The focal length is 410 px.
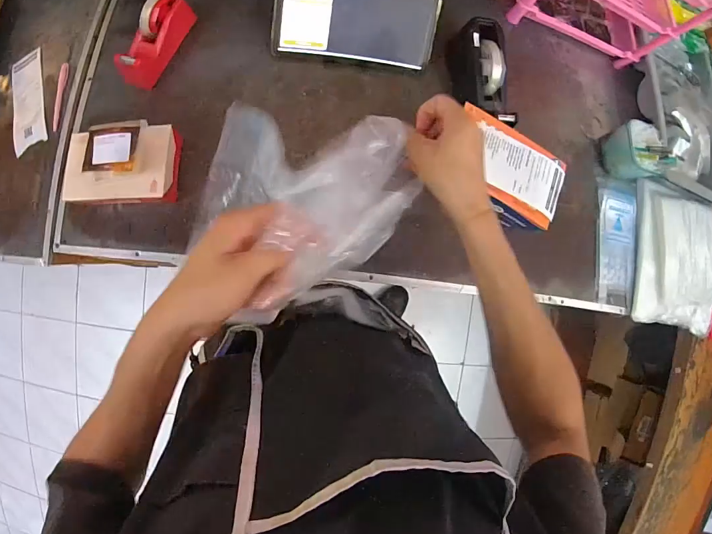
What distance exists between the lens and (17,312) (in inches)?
49.37

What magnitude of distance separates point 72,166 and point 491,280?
1.980 feet

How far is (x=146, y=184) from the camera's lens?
52.6 cm

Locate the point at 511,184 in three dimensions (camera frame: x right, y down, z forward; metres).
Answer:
(0.206, -0.110, 0.506)

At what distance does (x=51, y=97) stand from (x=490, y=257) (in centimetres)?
76.1

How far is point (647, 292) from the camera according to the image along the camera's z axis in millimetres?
655

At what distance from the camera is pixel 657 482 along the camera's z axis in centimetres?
73.4

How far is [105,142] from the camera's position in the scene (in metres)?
0.46

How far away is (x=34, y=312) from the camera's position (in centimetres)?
127.1

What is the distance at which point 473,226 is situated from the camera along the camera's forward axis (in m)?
0.34

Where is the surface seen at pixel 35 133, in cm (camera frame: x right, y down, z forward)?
(-56.1, -25.6, 53.5)

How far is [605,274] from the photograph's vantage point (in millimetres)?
664

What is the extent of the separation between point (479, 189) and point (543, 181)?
227 mm

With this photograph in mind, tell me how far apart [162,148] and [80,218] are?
208 millimetres

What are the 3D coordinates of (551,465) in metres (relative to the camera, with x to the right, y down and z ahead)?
(0.167, 0.159, 0.282)

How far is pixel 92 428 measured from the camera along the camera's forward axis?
269 mm
